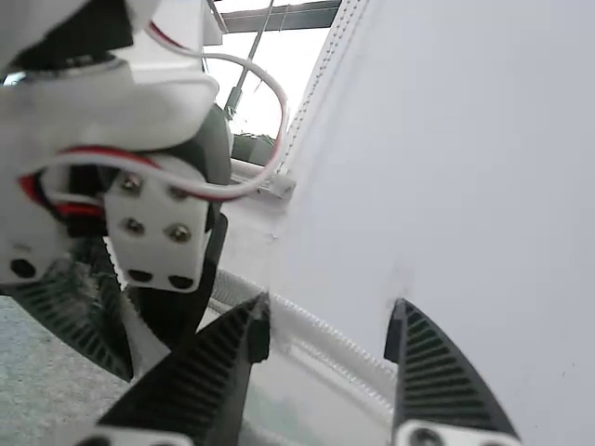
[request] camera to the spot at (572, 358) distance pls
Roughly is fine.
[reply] 34 centimetres
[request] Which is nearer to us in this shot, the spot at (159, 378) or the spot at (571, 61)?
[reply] the spot at (159, 378)
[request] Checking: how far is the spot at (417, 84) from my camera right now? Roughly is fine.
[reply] 48 centimetres
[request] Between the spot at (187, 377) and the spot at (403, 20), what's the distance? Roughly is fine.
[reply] 53 centimetres
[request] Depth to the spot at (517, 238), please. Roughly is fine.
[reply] 38 centimetres
